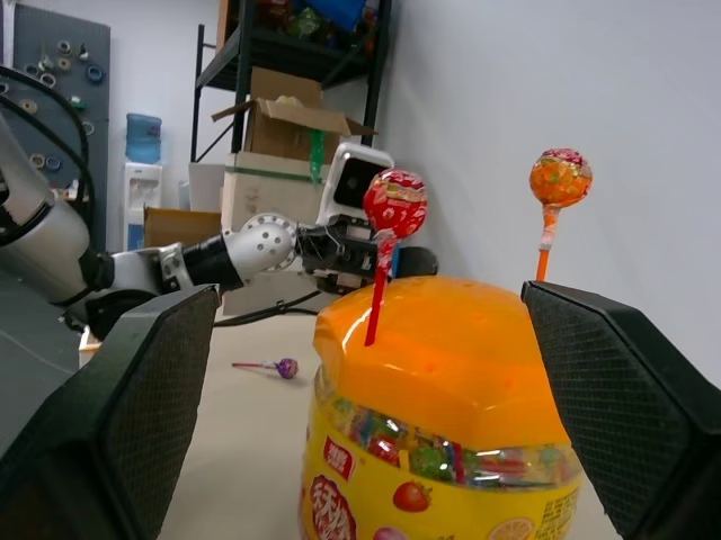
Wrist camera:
What's the front-to-back distance from the spot at pixel 384,474 to the purple lollipop near 278,367, relative to the camera? Depth difference is 39.1 cm.
the depth at the spot at pixel 294,232? The camera is 40.9 cm from the spot at pixel 294,232.
Distance of the spot at pixel 332,334 from the lens? It's roughly 21.4 cm from the lens.
I'd like to know the distance between the purple lollipop near 278,367 and the spot at pixel 294,232. ~23.8 cm
Find the depth of the spot at pixel 334,269. That's 31.7 cm.
Nearer to camera: the spot at pixel 584,162, or the spot at pixel 267,261? It's the spot at pixel 584,162.
